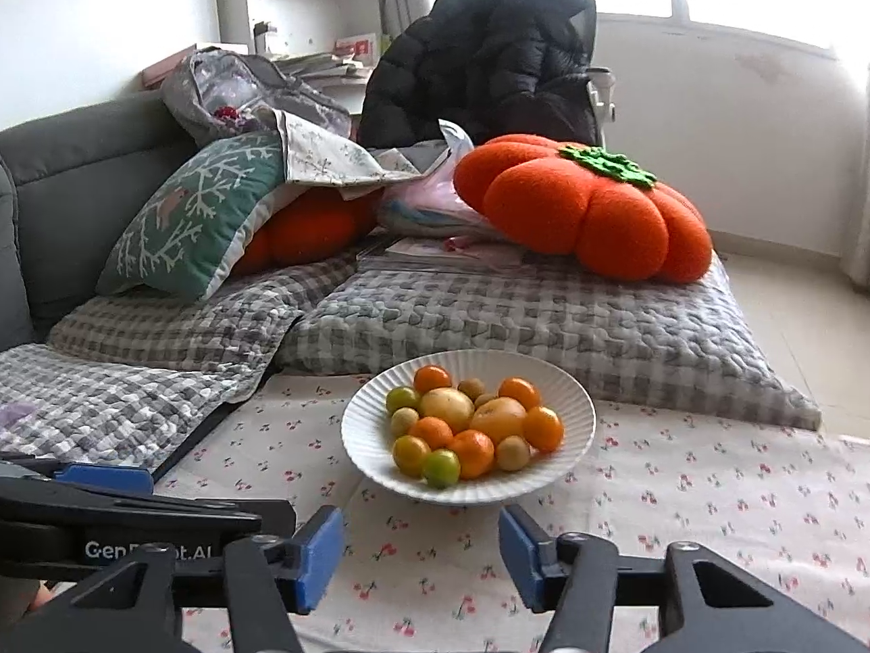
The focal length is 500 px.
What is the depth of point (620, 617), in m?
0.28
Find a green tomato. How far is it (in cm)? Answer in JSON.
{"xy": [441, 469], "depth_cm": 35.9}
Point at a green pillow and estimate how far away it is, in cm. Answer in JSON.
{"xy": [189, 234], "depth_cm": 59.6}
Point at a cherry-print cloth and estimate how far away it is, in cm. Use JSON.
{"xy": [823, 493], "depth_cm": 33.5}
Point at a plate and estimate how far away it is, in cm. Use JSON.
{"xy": [365, 423], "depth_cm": 43.2}
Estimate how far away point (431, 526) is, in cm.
37.3
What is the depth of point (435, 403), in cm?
43.0
